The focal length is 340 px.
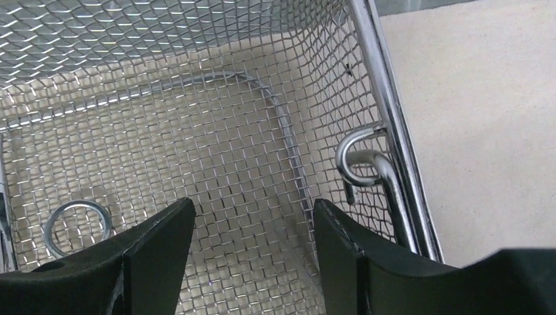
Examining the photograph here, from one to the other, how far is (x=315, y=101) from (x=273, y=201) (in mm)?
50

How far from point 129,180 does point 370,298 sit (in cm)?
11.8

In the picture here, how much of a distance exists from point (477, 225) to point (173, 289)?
147 mm

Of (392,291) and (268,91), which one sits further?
(268,91)

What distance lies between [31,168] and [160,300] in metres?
0.093

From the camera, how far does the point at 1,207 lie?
140mm

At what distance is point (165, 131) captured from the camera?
15.2 centimetres

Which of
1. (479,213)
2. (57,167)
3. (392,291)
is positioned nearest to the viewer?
(392,291)

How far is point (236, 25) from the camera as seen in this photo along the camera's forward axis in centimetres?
14.3

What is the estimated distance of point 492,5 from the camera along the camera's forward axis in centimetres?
17.8

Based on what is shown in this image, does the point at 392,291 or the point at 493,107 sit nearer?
the point at 392,291

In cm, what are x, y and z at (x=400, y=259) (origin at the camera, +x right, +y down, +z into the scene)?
(2.9, 2.4, 7.9)

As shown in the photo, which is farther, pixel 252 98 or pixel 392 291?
pixel 252 98

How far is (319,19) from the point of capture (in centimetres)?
12.8

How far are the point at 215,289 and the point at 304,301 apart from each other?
0.137 feet

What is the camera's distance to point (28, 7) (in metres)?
0.101

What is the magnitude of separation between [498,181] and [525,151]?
0.85 inches

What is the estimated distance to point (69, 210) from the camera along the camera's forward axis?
0.144m

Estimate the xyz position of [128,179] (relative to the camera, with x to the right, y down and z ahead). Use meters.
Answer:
(-0.067, 0.010, 0.148)

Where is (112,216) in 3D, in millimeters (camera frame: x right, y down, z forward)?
(-74, 26, 146)

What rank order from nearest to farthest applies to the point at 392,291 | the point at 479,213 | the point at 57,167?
1. the point at 392,291
2. the point at 57,167
3. the point at 479,213

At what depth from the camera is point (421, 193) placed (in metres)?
0.093

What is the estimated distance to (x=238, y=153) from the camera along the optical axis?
0.155 m
